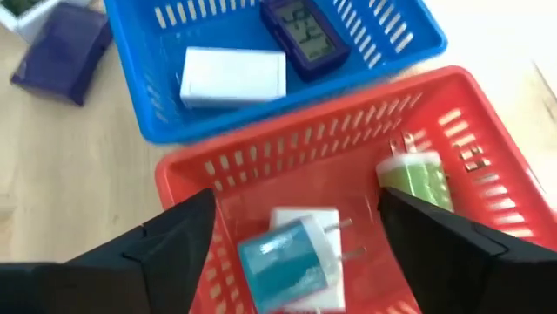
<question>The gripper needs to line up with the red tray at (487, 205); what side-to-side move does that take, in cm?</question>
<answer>9.8 centimeters to the right</answer>
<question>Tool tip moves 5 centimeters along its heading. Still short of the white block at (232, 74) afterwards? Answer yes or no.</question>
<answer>yes</answer>
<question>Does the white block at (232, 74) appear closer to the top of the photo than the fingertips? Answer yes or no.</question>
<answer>yes</answer>
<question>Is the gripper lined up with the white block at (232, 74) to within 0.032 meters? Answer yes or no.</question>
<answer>no</answer>
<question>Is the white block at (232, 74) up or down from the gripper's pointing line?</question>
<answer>up</answer>
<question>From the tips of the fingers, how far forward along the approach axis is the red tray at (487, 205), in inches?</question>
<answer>about 1.3 inches</answer>
